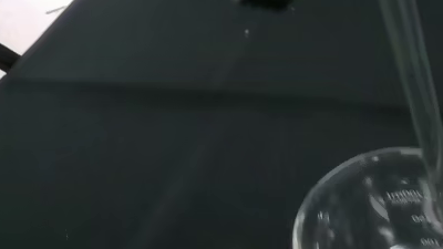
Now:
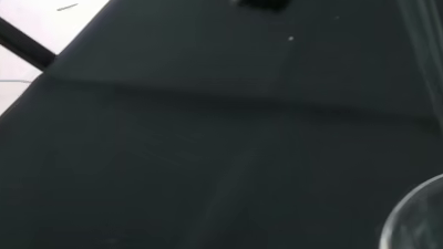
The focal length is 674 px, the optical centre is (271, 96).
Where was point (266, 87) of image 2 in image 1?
[221, 82]
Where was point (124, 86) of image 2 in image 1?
[84, 86]
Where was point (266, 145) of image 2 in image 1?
[218, 139]
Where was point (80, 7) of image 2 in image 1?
hidden
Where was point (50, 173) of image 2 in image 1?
[9, 174]
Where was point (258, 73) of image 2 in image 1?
[214, 68]
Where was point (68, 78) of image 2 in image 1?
[30, 79]
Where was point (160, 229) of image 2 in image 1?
[112, 226]
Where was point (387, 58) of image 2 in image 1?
[338, 49]
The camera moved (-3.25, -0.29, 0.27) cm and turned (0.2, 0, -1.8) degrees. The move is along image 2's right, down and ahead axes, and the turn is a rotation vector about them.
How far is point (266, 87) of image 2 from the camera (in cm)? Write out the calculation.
In image 1: (221, 82)
Lens distortion: small
With the camera's turn undone = (221, 82) rotated by (-0.2, 0, 1.8) degrees = (221, 83)
Disparity in x = 221 − 266 = -45 px
Pixels from centre = 221 − 271 = -50 px
Depth = (focal length × move right − pixels from centre × move ahead) / disparity = (674 × (-3.25) − (-50) × 0.27) / (-45) = (-2190.5 − (-13.5)) / (-45) = -2177 / (-45) = 48.4 cm
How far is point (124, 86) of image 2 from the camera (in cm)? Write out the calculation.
In image 1: (84, 86)
Lens distortion: small
With the camera's turn undone = (84, 86) rotated by (-0.2, 0, 1.8) degrees = (84, 82)
Disparity in x = 84 − 124 = -40 px
Pixels from centre = 84 − 271 = -187 px
Depth = (focal length × move right − pixels from centre × move ahead) / disparity = (674 × (-3.25) − (-187) × 0.27) / (-40) = (-2190.5 − (-50.49)) / (-40) = -2140.01 / (-40) = 53.5 cm
